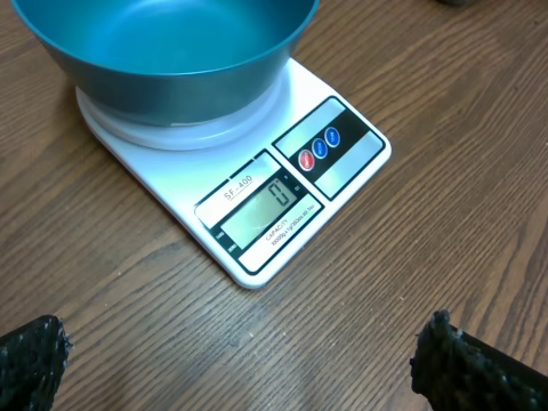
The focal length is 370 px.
jaw tips to the white scale @ (255, 172) forward along the approach axis (cm) = 15.4
wrist-cam TCP alignment to the teal bowl @ (174, 61) (cm) = 5.0 to the left, 5.1 up
the teal bowl @ (174, 61) axial distance ahead of gripper (cm) = 19.8
